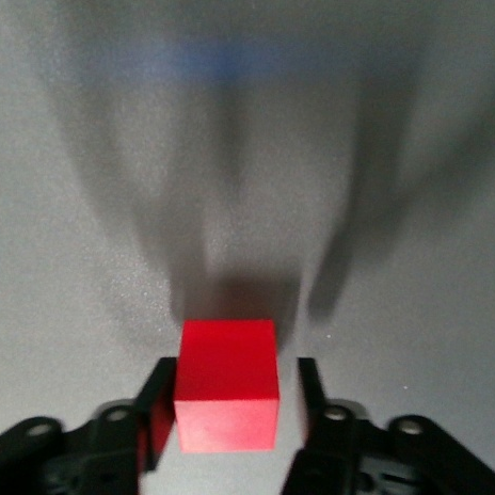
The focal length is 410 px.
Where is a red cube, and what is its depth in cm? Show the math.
Pixel: (227, 380)
Edge pixels: (226, 320), (226, 450)
Size in pixels = 450 - 320 = 130 px
Real size ~ 4.5 cm
Depth = focal length * real size / size in pixels = 410 * 4.5 / 130 = 14.2 cm
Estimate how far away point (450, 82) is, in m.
0.107
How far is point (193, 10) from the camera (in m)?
0.095
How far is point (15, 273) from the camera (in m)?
0.142
